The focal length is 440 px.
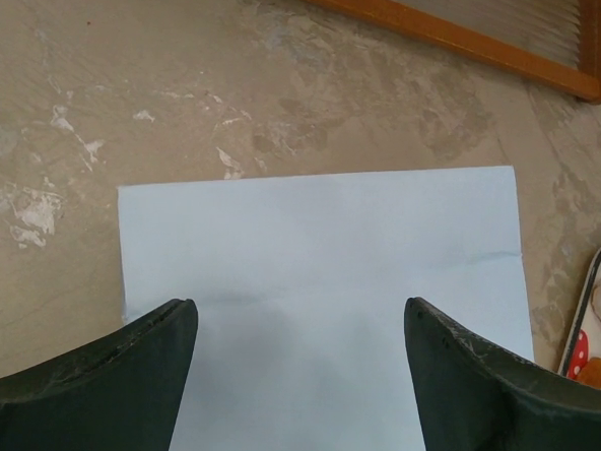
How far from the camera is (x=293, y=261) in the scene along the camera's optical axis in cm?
21.1

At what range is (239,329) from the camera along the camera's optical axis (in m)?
0.202

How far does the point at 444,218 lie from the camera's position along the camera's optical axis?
229 millimetres

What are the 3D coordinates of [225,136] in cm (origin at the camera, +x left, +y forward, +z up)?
(5.2, 31.2, 6.2)

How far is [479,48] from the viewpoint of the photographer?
1.198 feet

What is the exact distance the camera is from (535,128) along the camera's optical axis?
406mm

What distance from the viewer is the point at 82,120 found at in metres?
0.285

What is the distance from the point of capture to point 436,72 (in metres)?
0.376

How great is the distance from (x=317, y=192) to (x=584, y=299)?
31.0 cm

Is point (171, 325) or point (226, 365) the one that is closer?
point (171, 325)

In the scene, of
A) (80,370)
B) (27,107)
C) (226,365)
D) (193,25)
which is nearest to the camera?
(80,370)

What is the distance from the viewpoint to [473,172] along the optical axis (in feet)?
0.770

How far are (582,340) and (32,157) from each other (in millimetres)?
464

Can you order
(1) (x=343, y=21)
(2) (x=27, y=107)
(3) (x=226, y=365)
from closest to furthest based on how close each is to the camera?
(3) (x=226, y=365), (2) (x=27, y=107), (1) (x=343, y=21)

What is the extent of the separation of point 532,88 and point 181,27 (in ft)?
1.056

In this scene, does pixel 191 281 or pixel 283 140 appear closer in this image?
pixel 191 281

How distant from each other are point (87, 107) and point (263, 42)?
0.432 ft

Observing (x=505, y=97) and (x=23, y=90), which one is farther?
(x=505, y=97)

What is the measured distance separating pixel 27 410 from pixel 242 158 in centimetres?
26.1

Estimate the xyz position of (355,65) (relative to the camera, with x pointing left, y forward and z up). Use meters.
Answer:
(-0.045, 0.352, 0.128)

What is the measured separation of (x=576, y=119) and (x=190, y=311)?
442mm

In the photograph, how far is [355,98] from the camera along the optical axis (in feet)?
1.145

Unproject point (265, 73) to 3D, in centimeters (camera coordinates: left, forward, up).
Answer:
(2.6, 32.7, 11.2)
